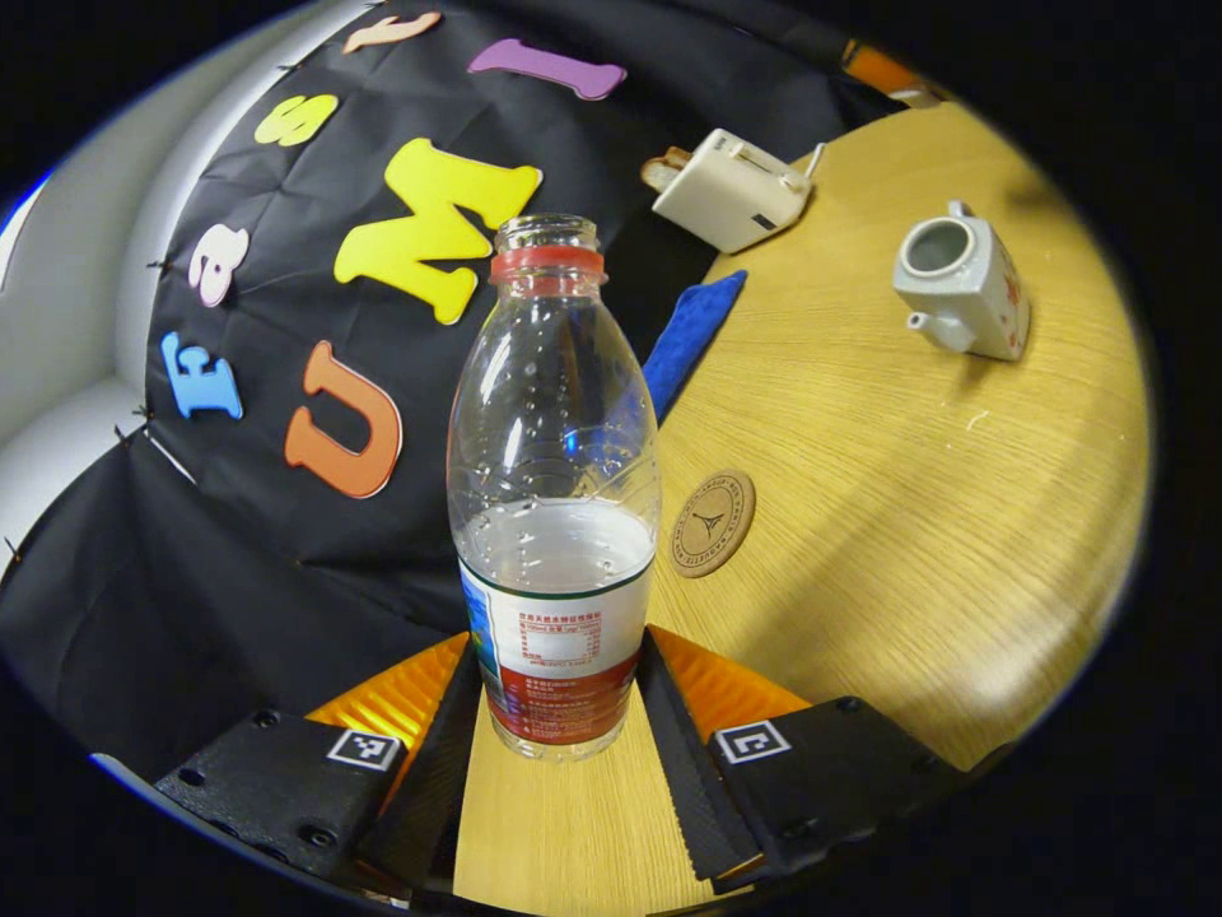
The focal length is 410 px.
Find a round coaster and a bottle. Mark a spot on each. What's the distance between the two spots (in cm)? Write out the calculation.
Round coaster: at (708, 533), depth ≈ 28.2 cm
Bottle: at (549, 450), depth ≈ 9.7 cm
Gap across the image ≈ 12.6 cm
Depth gap = 28.2 - 9.7 = 18.5 cm
Total distance = √(gap across the image² + depth gap²) = √(12.6² + 18.5²) = 22.4 cm
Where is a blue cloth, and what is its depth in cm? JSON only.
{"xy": [708, 297], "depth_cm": 47.6}
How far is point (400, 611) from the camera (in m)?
0.758
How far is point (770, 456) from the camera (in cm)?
26.3
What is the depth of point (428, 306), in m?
0.569
